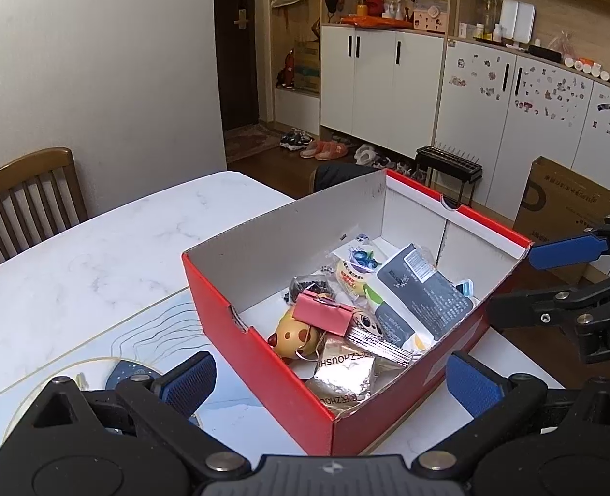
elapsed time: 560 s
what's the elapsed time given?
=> 560 s
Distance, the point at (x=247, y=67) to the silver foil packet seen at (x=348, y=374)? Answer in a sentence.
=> Measured in 3D, the distance from the point at (x=247, y=67) to the silver foil packet seen at (x=348, y=374) is 307.6 cm.
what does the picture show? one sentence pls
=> A gripper's view of an open box of assorted small items on a table in a home.
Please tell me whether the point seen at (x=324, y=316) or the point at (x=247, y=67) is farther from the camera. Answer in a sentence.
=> Between the point at (x=247, y=67) and the point seen at (x=324, y=316), the one that lies farther from the camera is the point at (x=247, y=67).
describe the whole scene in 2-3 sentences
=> An open red box with a white interior sits on a marble-patterned table, holding a mix of packets and small items. Black gripper parts with blue pads show at the edges of the frame. Behind the table are white cabinets, shoes on the floor and a dark door.
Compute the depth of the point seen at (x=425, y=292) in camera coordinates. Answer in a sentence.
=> Looking through the camera, the point seen at (x=425, y=292) is about 30.8 cm away.
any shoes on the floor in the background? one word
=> Yes
